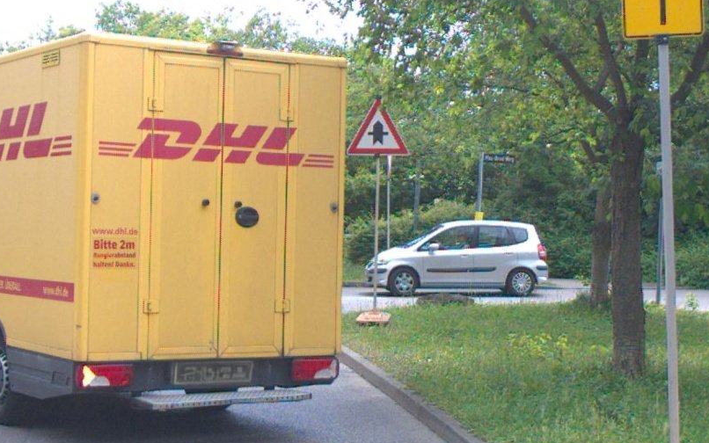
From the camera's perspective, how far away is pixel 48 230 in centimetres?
972

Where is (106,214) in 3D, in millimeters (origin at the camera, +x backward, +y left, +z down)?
(-9172, 1605, -47)

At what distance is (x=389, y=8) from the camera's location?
41.9 feet

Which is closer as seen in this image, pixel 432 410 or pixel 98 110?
pixel 98 110

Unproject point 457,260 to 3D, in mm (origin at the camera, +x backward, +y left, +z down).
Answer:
(-29372, -2129, 767)

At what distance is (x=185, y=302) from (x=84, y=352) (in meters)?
0.77

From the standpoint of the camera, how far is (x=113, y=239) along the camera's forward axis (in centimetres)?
923

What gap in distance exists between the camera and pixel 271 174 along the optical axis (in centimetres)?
986

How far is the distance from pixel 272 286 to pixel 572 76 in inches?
151

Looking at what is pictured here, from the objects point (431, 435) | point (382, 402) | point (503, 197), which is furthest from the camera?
point (503, 197)

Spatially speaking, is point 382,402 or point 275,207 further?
point 382,402

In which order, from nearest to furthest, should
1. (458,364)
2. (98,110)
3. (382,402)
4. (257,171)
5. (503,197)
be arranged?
(98,110)
(257,171)
(382,402)
(458,364)
(503,197)

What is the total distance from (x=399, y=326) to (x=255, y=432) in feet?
27.0

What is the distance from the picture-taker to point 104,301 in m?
9.16

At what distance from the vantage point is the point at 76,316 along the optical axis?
921cm

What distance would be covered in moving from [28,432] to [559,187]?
89.9 ft

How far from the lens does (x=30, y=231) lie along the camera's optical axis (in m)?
10.0

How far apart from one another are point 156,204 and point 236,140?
73 centimetres

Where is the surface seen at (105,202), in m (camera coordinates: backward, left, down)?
(-9.08, 1.60, -0.11)

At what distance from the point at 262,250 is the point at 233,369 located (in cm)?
80

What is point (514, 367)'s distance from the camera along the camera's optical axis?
41.4 ft

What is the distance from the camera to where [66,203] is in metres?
9.36
